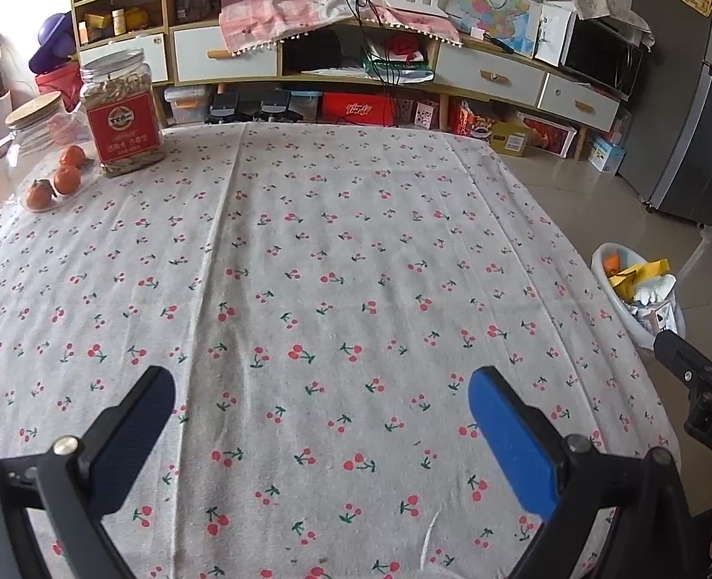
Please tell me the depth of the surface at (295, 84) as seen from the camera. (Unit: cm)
110.9 centimetres or so.
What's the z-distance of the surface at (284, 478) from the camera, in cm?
It's about 18.3 centimetres away.
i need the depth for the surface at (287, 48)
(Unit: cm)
It's roughly 99.9 centimetres from the lens.
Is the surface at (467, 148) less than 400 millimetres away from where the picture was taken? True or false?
false
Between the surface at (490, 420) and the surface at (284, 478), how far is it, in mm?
Around 138 millimetres, point to point.
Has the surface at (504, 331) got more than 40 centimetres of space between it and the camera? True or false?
false
